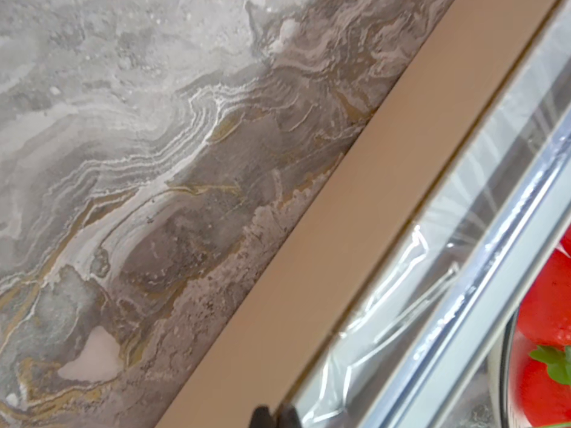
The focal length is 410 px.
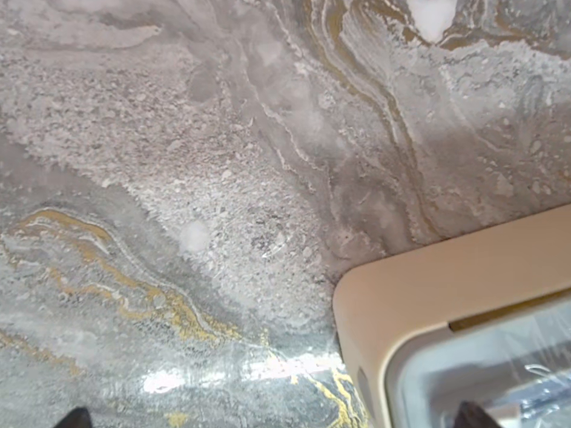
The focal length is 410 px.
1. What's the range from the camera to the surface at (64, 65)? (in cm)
14.4 cm.
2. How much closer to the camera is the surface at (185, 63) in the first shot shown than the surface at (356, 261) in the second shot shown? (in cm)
3.5 cm.
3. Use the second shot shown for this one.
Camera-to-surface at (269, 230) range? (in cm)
16.8 cm.
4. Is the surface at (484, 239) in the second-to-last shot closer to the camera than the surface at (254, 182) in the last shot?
Yes.
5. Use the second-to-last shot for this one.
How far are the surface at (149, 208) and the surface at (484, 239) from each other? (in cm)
11.0 cm.
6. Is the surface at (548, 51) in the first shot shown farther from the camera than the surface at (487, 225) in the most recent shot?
No.
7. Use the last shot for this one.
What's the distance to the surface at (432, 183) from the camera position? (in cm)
17.5 cm.
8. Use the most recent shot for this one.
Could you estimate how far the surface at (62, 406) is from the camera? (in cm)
16.9 cm.
